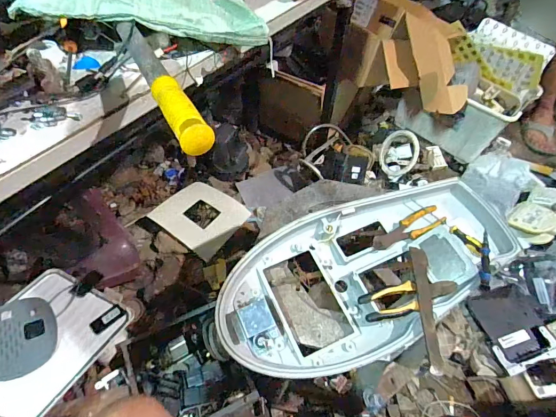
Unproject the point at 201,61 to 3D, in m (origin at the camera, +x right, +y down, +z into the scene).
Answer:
(-0.115, -0.223, 0.533)

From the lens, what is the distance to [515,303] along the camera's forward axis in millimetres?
1026

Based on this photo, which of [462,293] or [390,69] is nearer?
[462,293]

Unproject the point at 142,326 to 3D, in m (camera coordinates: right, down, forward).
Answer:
(-0.339, 0.293, 0.893)

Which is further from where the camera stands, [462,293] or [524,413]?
[524,413]

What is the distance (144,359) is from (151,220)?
0.442 meters

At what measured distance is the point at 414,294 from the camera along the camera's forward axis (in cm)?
64.9

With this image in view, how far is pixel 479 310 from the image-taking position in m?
1.038

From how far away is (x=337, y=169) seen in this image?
44.01 inches

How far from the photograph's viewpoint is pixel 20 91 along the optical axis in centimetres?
45.9

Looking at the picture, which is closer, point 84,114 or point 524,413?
point 84,114

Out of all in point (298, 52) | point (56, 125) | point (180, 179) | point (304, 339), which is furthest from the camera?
point (180, 179)

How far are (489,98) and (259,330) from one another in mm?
1189

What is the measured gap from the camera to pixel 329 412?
2.822 feet

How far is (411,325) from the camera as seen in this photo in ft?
2.050

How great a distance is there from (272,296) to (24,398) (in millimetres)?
545

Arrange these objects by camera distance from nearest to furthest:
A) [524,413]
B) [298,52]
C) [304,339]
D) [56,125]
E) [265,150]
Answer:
[56,125] → [304,339] → [524,413] → [298,52] → [265,150]

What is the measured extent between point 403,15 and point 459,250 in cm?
75.1

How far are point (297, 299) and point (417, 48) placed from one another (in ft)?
3.350

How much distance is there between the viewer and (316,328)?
0.651 meters

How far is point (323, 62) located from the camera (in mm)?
1135

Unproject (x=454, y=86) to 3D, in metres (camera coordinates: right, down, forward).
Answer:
(0.580, -0.400, 1.164)

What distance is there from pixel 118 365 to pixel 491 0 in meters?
2.602
